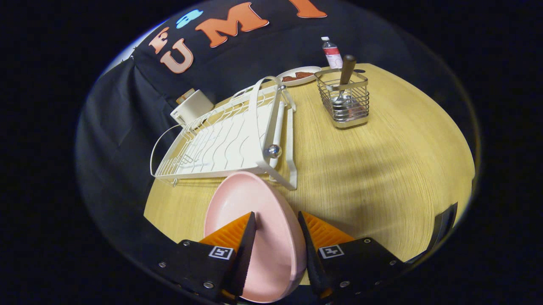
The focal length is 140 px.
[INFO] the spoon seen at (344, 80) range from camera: 5.4 in
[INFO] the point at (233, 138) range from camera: 13.0 in
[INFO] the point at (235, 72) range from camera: 22.7 in
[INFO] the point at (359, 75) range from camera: 5.7 in
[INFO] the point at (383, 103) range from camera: 8.4 in
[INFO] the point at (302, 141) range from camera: 9.6 in
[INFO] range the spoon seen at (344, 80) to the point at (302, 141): 5.5 in
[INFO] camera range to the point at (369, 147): 7.1 in
